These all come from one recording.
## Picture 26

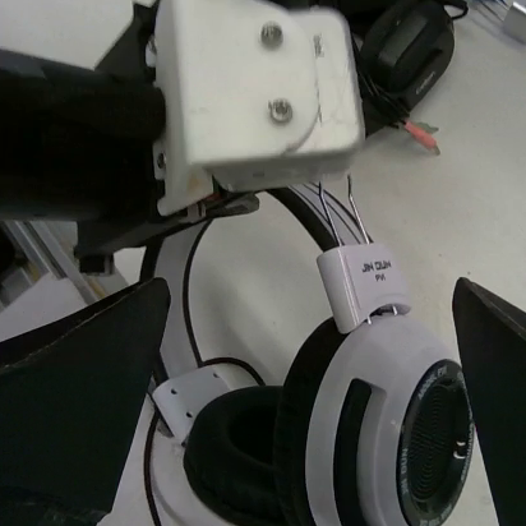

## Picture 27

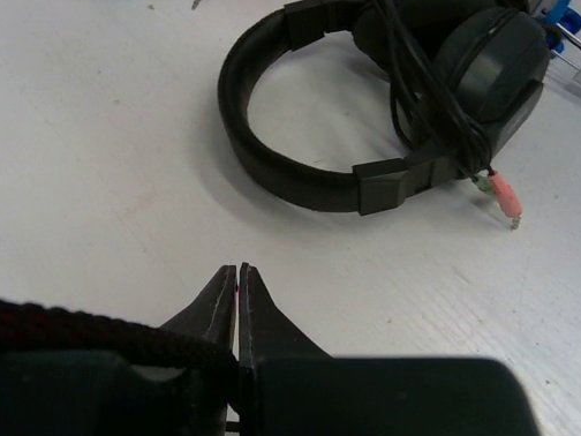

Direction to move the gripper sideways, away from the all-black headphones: left.
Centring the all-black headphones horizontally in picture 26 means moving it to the left.
